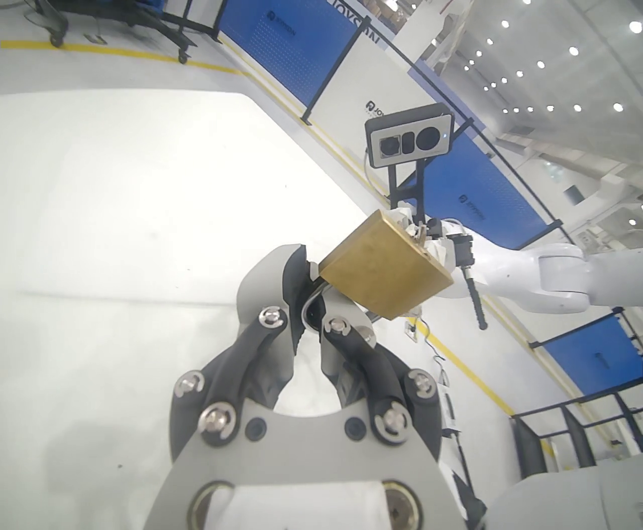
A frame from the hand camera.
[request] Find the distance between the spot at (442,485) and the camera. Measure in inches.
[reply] 2.0 inches
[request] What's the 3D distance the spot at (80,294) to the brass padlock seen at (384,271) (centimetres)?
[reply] 24.3 centimetres
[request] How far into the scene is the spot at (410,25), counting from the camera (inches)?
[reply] 141.2 inches
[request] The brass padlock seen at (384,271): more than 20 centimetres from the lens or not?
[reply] No
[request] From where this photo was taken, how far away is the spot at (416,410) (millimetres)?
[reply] 67 millimetres
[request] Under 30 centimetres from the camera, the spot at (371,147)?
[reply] Yes
